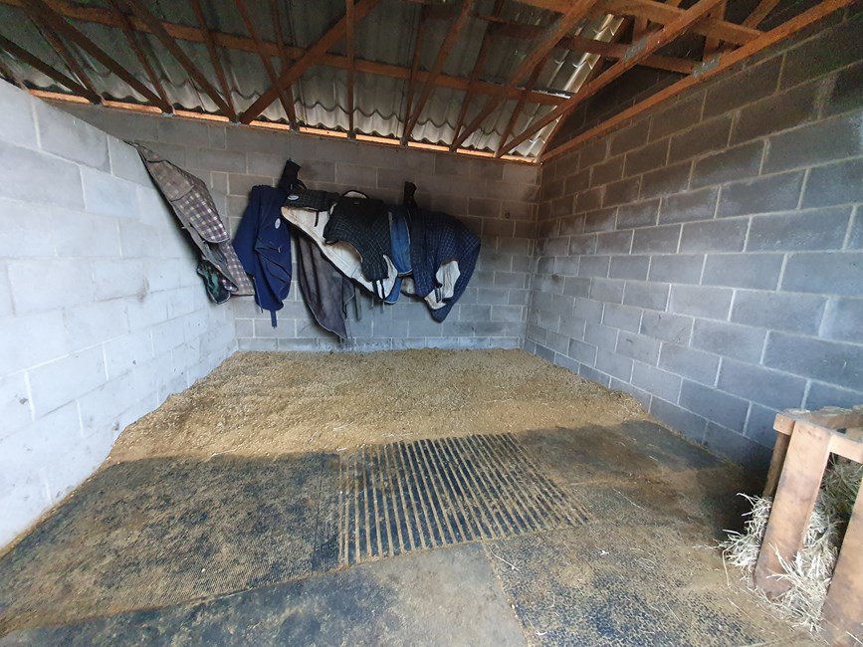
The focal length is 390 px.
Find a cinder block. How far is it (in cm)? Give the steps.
Position in the image: (799, 230)
Edges: (749, 237), (847, 224)
Span in pixels = sqrt((847 - 749)^2 + (237 - 224)^2) = 99 px
True span: about 33.0 cm
Distance from the camera = focal length * true span / span in pixels = 390 * 33.0 / 99 = 130.0 cm
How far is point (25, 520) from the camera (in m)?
1.068
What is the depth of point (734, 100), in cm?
146.6
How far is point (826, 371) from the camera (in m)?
1.232
